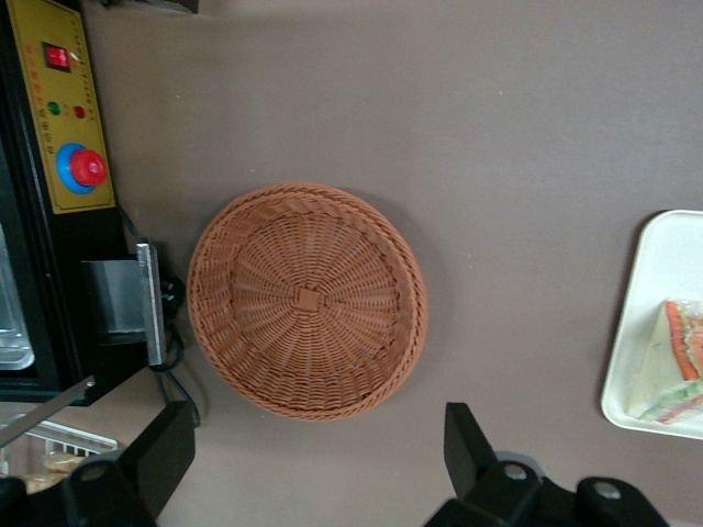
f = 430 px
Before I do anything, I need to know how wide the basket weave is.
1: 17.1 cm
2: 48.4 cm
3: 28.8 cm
3
